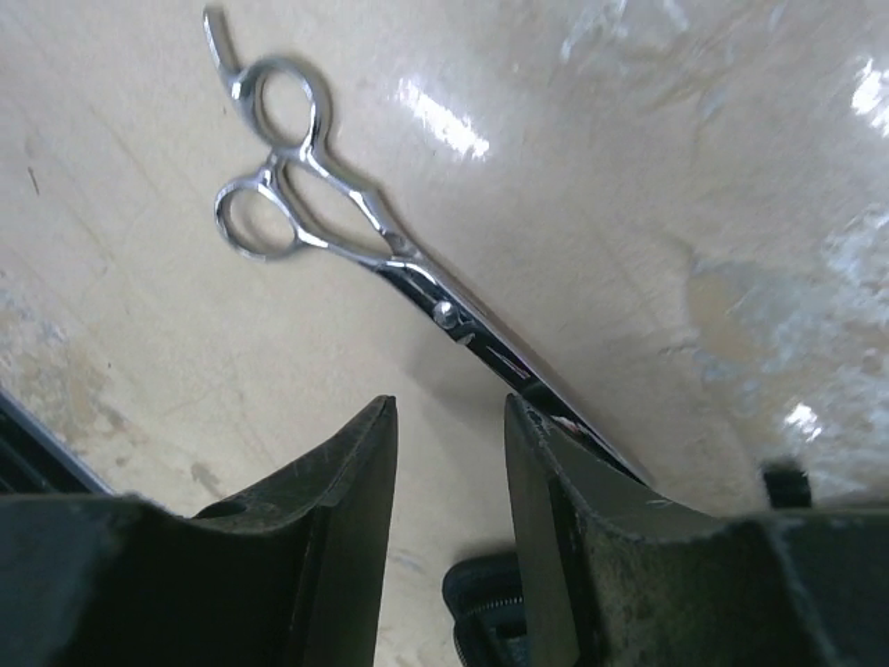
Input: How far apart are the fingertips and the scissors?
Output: Approx. 3.9 centimetres.
